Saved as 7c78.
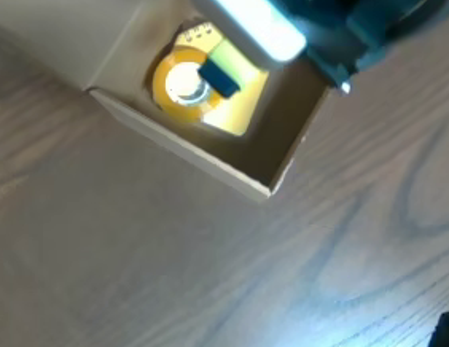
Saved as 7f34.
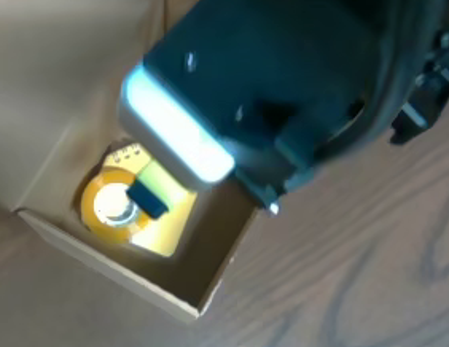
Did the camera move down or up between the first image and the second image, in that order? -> Up.
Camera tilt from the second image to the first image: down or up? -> Down.
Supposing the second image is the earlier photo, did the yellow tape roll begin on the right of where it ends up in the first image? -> No.
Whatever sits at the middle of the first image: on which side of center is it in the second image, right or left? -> Left.
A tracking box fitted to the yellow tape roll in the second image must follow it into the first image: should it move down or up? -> Up.
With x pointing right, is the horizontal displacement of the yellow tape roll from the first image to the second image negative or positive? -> Negative.
